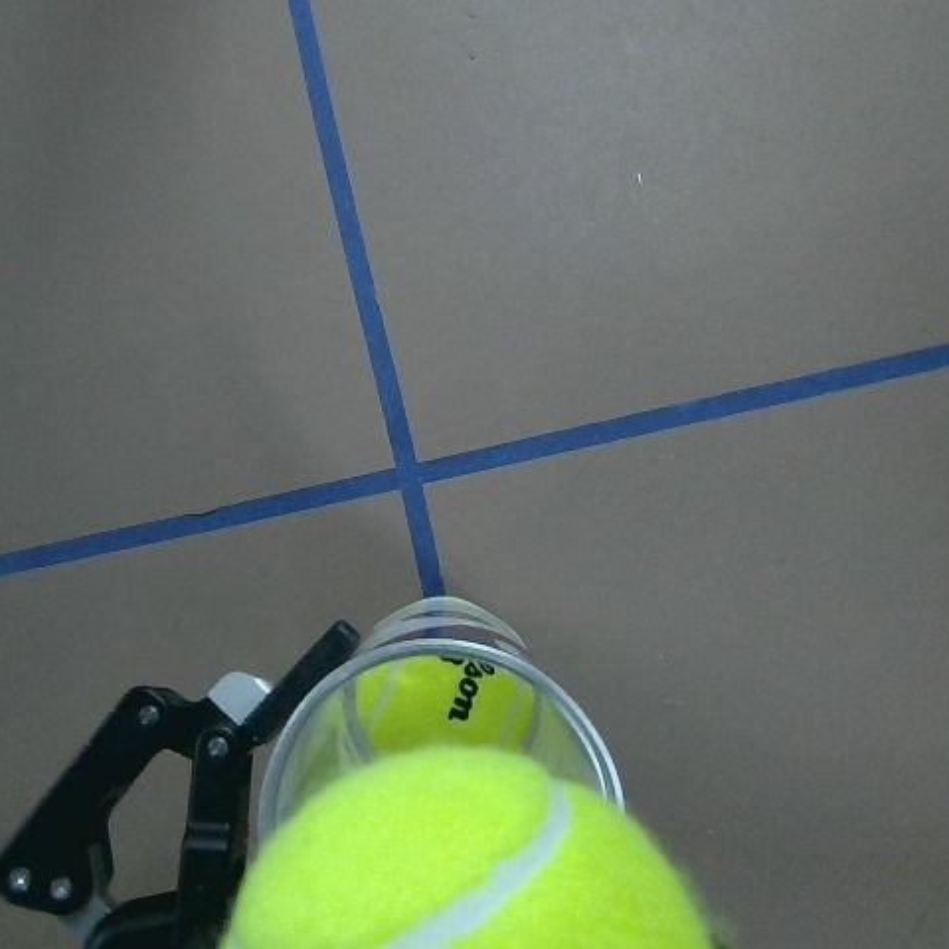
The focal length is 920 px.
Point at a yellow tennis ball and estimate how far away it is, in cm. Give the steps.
Pixel: (459, 849)
Edge pixels: (265, 848), (655, 848)
Apparent span = 655 - 265 = 390 px
Actual span ~ 5.5 cm
Depth = focal length * actual span / apparent span = 920 * 5.5 / 390 = 13.0 cm
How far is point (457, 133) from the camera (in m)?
0.424
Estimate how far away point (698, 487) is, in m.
0.399
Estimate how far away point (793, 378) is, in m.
0.398
